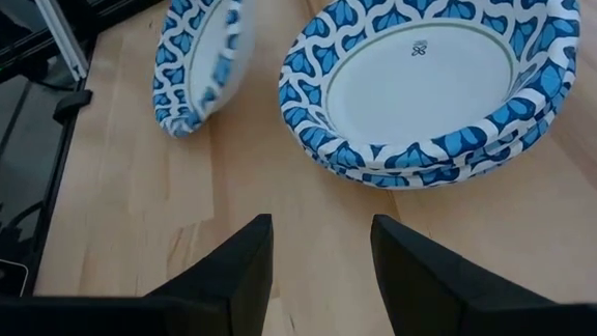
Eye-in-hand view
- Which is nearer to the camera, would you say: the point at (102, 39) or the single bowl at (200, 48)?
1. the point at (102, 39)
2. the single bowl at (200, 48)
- 2
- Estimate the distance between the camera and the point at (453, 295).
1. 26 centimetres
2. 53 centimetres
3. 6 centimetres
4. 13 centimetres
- 3
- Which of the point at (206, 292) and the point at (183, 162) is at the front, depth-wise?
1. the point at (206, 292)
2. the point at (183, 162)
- 1
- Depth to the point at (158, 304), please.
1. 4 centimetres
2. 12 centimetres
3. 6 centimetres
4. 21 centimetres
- 1
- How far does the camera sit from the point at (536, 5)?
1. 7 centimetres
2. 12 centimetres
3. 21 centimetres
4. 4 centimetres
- 3
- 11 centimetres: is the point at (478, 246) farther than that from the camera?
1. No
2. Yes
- 2
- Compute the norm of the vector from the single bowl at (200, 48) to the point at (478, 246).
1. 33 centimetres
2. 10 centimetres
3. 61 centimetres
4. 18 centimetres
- 1
